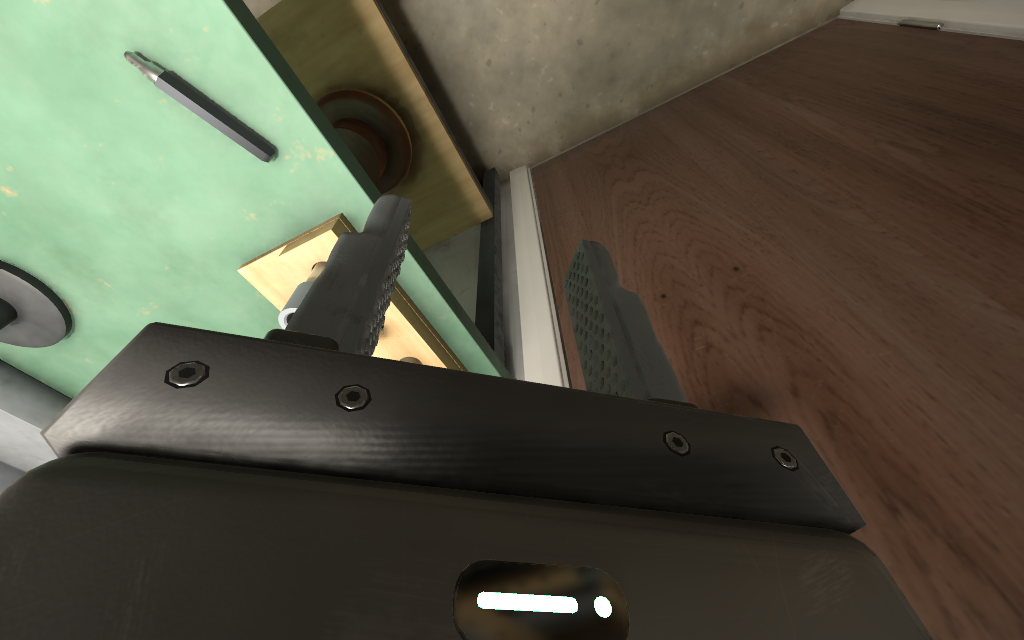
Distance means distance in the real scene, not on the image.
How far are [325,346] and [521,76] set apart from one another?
1136mm

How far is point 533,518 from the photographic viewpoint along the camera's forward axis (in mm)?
51

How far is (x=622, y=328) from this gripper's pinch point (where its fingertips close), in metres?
0.060

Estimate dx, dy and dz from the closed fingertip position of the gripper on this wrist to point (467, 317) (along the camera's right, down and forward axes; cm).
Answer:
(-4.8, 2.4, 36.7)

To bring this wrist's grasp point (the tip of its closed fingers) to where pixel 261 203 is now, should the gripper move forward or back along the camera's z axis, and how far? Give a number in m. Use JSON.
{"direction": "forward", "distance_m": 0.243}

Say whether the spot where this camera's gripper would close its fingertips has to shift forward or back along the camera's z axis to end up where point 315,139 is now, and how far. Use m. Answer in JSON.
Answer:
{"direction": "forward", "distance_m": 0.209}

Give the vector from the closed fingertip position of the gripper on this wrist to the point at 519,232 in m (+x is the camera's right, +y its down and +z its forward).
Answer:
(0.023, -0.158, 0.741)

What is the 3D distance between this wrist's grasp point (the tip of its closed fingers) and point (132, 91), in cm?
37.8

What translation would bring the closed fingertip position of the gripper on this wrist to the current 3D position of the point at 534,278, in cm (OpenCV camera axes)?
(4.6, -4.6, 59.1)

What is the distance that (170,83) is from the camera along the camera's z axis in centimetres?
31.9

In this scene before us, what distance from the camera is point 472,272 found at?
0.890 meters

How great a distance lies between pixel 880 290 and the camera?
1.476ft

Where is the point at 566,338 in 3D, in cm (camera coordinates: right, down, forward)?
(8.0, 2.7, 61.7)

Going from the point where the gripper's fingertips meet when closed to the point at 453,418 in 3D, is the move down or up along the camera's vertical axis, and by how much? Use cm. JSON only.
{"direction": "down", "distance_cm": 4.1}

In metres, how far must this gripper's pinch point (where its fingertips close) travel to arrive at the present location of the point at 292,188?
0.320

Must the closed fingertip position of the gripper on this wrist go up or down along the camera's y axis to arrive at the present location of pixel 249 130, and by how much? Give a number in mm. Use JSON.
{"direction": "up", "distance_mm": 132}

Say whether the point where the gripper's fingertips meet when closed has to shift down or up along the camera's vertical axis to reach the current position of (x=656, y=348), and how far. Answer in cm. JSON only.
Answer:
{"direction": "down", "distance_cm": 3.5}

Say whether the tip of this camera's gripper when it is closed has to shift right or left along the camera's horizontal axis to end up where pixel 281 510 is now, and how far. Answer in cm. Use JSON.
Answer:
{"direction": "left", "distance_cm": 1.8}

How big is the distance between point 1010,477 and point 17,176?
83.5cm

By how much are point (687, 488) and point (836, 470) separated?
0.396 meters
